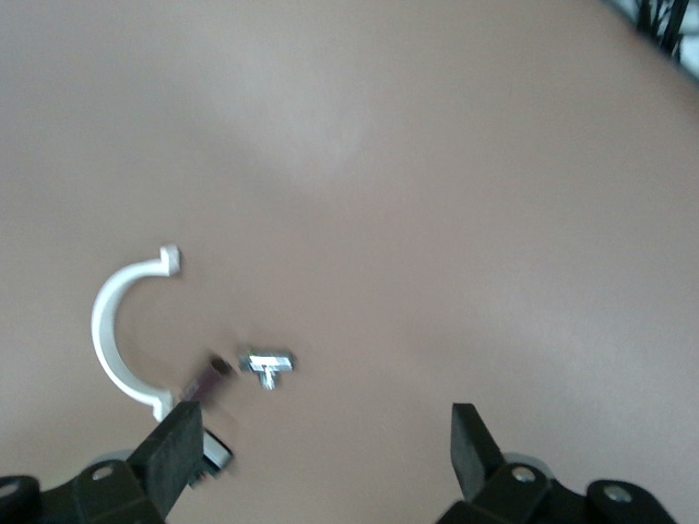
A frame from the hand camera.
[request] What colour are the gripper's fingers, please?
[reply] The gripper's fingers are black.
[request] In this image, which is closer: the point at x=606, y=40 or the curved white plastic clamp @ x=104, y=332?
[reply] point at x=606, y=40
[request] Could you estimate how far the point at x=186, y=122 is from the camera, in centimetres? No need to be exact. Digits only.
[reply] 48
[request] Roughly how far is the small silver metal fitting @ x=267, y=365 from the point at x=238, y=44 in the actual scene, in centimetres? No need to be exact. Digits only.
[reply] 36
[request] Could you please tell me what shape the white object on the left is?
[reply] Curved, like a letter C
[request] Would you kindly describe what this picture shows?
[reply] A robot gripper's two fingers are seen above a plain beige-grey surface with a few small items on it, including a white plastic piece, shiny metal parts and a dark brownish piece.
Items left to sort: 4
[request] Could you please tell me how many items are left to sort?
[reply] There are 4 items left to sort.
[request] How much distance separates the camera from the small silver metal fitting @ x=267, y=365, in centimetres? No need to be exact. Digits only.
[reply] 47
